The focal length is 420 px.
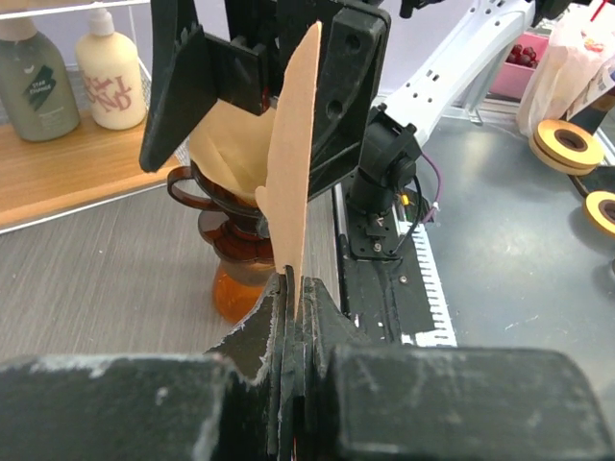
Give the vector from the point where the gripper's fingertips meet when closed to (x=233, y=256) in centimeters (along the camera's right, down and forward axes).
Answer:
(-5.9, 0.4, 20.8)

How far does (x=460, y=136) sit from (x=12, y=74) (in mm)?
698

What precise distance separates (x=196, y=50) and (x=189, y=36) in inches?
0.47

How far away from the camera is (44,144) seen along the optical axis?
57.2 cm

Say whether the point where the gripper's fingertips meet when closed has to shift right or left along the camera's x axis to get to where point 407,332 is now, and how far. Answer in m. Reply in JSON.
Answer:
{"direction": "right", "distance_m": 0.123}

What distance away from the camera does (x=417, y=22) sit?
715 mm

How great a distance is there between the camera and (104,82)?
0.551m

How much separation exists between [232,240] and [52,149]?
374mm

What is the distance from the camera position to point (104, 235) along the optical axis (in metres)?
0.510

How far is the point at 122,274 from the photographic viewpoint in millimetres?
480

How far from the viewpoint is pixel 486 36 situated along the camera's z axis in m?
0.470

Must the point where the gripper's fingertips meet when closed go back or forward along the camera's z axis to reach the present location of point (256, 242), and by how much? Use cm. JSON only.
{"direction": "forward", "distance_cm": 21.6}

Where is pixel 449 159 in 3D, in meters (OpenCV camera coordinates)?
(0.245, -0.122, 0.719)

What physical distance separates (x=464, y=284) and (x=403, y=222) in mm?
121

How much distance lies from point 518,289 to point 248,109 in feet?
1.507

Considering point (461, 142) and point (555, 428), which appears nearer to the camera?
point (555, 428)

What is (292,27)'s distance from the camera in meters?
0.220

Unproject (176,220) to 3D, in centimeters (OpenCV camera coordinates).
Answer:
(-17.2, -1.3, 54.3)

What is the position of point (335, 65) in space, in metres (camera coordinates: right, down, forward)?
(0.014, -0.080, 0.202)

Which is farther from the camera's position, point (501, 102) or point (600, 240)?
point (501, 102)

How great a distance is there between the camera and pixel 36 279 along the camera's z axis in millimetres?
459

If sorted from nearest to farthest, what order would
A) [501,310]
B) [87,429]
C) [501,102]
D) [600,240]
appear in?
[87,429] → [501,310] → [600,240] → [501,102]

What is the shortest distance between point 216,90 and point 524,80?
30.89 inches

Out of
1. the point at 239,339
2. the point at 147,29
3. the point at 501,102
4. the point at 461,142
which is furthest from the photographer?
the point at 501,102

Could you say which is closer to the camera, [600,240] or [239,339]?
[239,339]

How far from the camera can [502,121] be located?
32.49 inches

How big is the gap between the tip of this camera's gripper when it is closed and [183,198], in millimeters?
222
